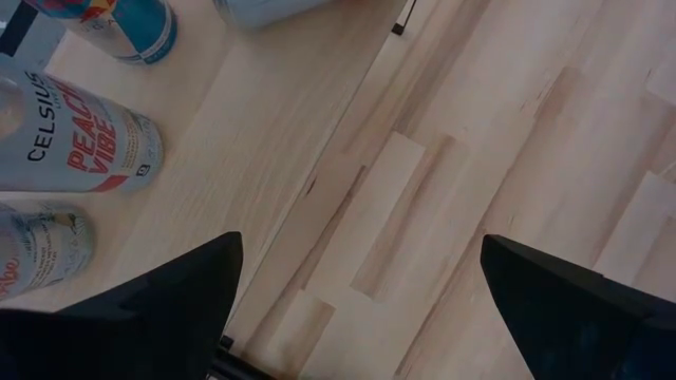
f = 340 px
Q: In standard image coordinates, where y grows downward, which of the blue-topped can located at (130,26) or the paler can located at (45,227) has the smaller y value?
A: the blue-topped can
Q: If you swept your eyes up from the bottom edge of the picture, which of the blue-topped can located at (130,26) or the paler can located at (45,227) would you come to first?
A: the paler can
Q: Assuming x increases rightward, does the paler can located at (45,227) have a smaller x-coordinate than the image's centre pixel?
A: yes
